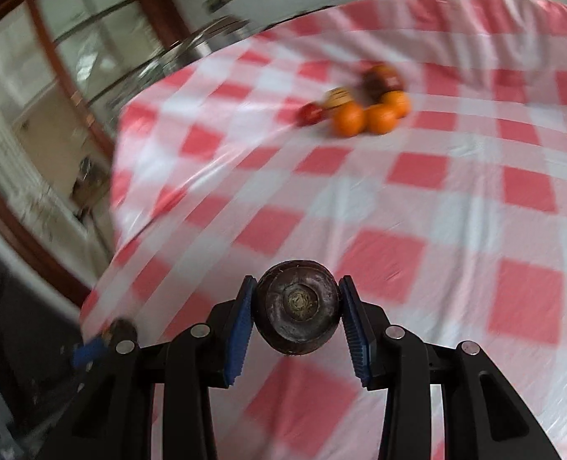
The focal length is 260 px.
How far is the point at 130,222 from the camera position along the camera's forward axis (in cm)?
34.0

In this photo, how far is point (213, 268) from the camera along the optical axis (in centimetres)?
23.7

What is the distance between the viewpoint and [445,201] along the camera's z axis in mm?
178

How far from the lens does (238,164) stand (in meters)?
0.374

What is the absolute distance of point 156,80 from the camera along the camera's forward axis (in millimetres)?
1264

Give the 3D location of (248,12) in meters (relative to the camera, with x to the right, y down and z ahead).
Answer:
(-0.191, -1.054, 0.905)

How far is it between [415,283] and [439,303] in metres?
0.022

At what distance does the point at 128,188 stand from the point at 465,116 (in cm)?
48.9

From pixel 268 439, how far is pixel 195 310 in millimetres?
128

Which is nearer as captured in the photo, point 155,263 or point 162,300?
point 162,300

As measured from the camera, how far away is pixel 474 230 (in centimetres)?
14.9

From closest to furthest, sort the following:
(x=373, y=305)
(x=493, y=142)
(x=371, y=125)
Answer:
(x=373, y=305)
(x=493, y=142)
(x=371, y=125)

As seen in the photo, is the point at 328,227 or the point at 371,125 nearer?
the point at 328,227

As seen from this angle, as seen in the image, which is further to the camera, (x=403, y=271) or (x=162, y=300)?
(x=162, y=300)

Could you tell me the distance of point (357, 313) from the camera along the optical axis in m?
0.090

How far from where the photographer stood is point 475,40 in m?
0.195

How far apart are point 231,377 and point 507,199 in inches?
8.91

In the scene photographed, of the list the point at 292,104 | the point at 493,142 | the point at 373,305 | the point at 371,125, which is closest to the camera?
the point at 373,305

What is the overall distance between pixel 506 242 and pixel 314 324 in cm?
15.0

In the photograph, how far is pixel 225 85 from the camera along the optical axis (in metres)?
0.367

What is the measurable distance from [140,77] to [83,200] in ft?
10.708

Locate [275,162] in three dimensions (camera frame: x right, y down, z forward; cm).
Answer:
(-1.2, -9.0, 33.2)

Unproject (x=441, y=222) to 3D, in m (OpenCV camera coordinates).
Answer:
(0.120, -0.005, 0.168)
